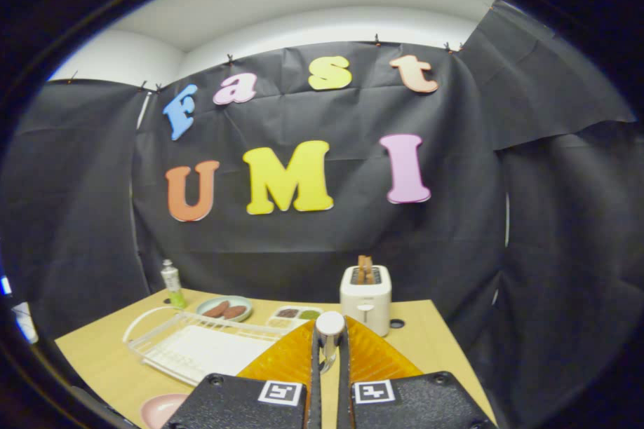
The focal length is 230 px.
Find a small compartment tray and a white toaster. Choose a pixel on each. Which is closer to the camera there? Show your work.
Small compartment tray: pixel (294, 315), depth ~ 65.8 cm
White toaster: pixel (365, 296), depth ~ 50.5 cm
Comparison: 50.5 < 65.8
Answer: white toaster
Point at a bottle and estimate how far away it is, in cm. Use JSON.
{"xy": [172, 284], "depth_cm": 61.6}
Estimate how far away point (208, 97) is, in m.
0.75
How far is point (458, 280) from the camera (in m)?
0.81
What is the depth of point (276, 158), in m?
0.80
